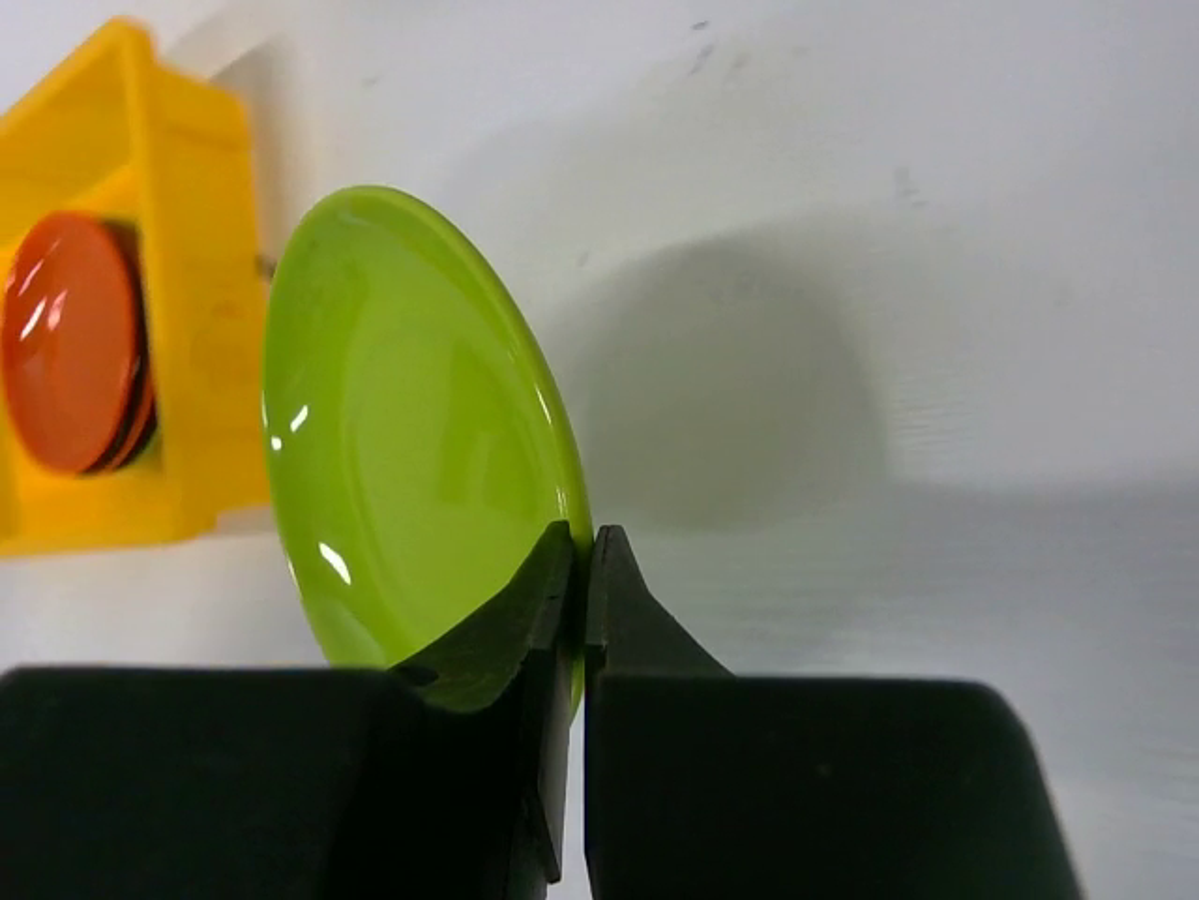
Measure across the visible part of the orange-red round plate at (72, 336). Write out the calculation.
Physical size ≈ 15.2 cm
Edges: (56, 213), (89, 474)
Size in pixels = √((89 − 56)² + (474 − 213)²) = 263 px
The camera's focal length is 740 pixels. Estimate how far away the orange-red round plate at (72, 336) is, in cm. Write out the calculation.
Distance from the camera = focal length × physical size / size in pixels = 740 × 15.2 / 263 = 42.8 cm
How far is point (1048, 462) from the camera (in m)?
0.203
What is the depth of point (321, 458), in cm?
23.0
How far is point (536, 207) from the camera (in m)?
0.291
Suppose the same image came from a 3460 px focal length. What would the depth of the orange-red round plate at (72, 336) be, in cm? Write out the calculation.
Distance from the camera = focal length × physical size / size in pixels = 3460 × 15.2 / 263 = 200.0 cm
